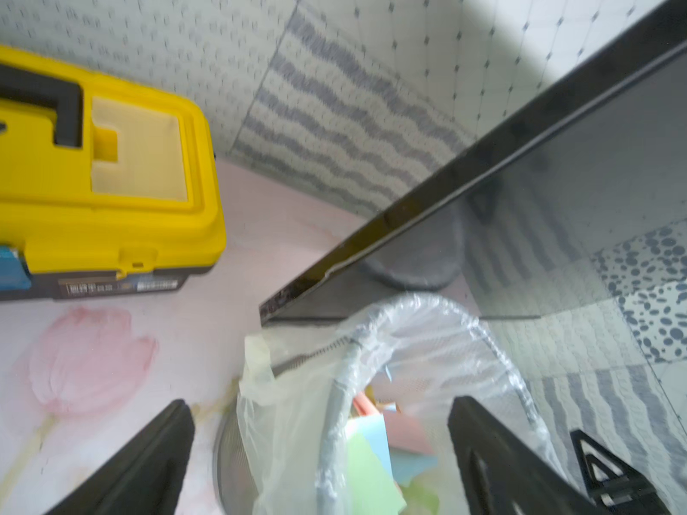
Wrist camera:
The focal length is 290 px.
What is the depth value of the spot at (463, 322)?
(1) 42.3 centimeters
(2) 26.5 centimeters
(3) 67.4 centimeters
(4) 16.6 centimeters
2

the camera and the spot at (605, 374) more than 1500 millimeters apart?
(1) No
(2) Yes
1

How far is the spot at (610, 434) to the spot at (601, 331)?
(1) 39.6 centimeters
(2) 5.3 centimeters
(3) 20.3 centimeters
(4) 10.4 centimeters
3

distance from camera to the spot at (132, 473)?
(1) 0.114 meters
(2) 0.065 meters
2

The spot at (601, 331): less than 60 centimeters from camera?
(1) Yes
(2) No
2

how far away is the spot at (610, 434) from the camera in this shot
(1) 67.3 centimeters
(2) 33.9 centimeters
1

